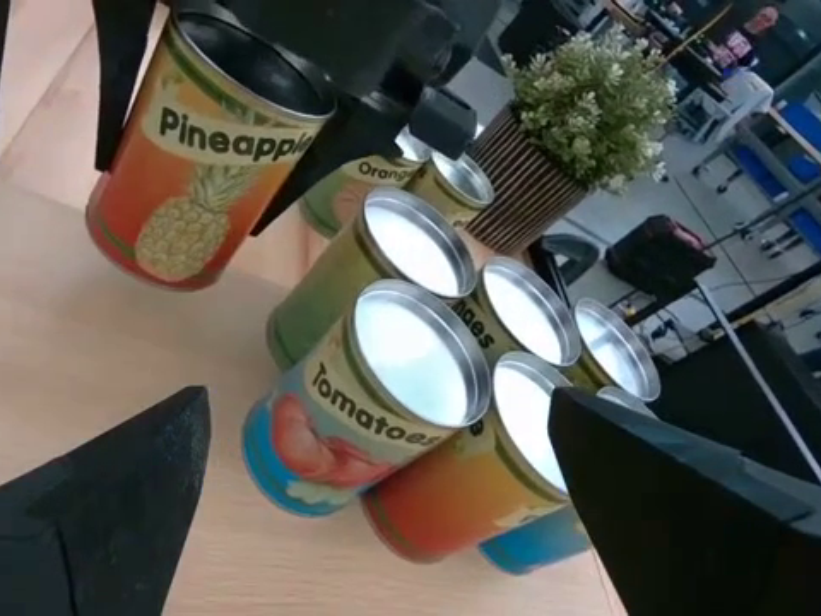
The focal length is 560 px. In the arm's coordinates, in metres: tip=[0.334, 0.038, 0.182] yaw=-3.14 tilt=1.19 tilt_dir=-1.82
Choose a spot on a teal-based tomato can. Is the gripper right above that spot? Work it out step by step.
Teal-based tomato can: pixel (366, 420)
Going straight down, the gripper lands at: (147, 607)
Error right in the picture ≈ 0.047 m
Error up in the picture ≈ 0.055 m
Picture right, in the arm's axes = (cos(yaw), sin(yaw)) = (cos(-3.14), sin(-3.14)) = (-1.000, -0.002)
Picture up, in the arm's axes = (-sin(yaw), cos(yaw)) = (0.002, -1.000)
Move = error right × picture right + error up × picture up = 0.047 × (-1.000, -0.002) + 0.055 × (0.002, -1.000) = (-0.047, -0.055) m
Goal = tip + move = (0.334, 0.038) + (-0.047, -0.055) = (0.287, -0.017) m
Length of the move = √((-0.047)² + (-0.055)²) = 0.072 m
Lined up (within 0.02 m)? 0.072 ≥ 0.02, so no
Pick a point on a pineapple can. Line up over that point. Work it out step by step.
Pineapple can: pixel (209, 158)
Going straight down, the gripper lands at: (147, 607)
Error right in the picture ≈ -0.041 m (as if seen from straight overhead; perspective puts the point's pixel right of the landing spot)
Error up in the picture ≈ 0.120 m
Picture right, in the arm's axes = (cos(yaw), sin(yaw)) = (cos(-3.14), sin(-3.14)) = (-1.000, -0.002)
Picture up, in the arm's axes = (-sin(yaw), cos(yaw)) = (0.002, -1.000)
Move = error right × picture right + error up × picture up = -0.041 × (-1.000, -0.002) + 0.120 × (0.002, -1.000) = (0.041, -0.120) m
Goal = tip + move = (0.334, 0.038) + (0.041, -0.120) = (0.375, -0.082) m
Length of the move = √(0.041² + (-0.120)²) = 0.127 m
Lined up before moving (within 0.02 m)? 0.127 ≥ 0.02, so no
